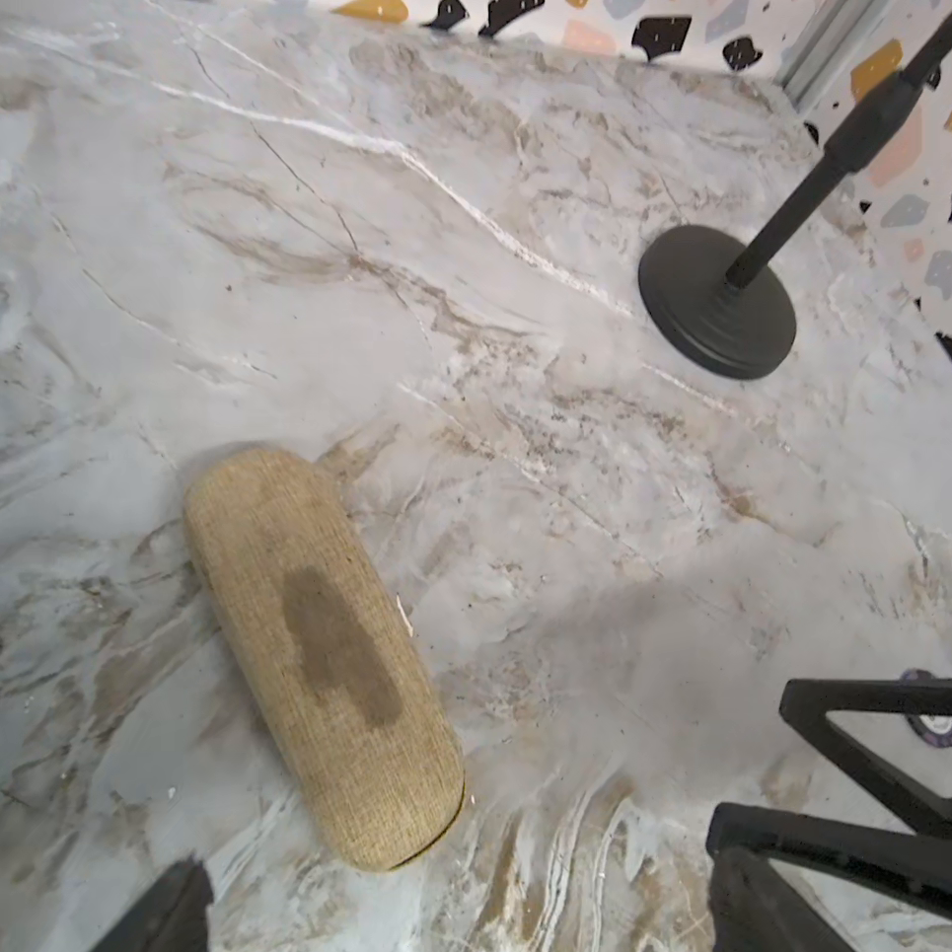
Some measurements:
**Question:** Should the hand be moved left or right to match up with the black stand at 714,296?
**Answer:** right

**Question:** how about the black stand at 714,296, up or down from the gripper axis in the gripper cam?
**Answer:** up

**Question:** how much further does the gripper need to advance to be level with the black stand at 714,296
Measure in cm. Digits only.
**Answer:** 37.9

